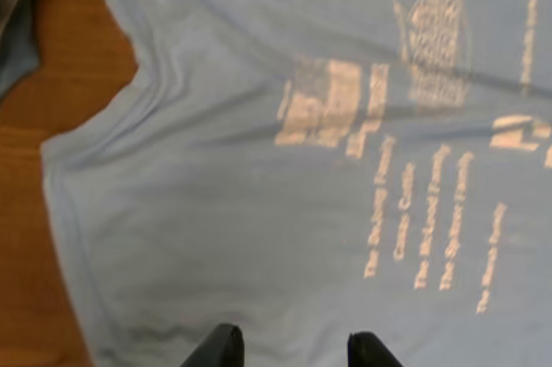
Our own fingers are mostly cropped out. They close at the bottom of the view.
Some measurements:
Could you work out how far sideways the hand has to go to line up with the light blue T-shirt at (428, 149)? Use a full sentence.
Answer:
Seen from the wrist camera, the light blue T-shirt is offset from the fingertips by 9.9 cm right.
how far till the fingertips are even with the light blue T-shirt
Use a full sentence.
Answer:
In the pointing direction, the distance still to close between the jaws and the light blue T-shirt is 27.4 cm.
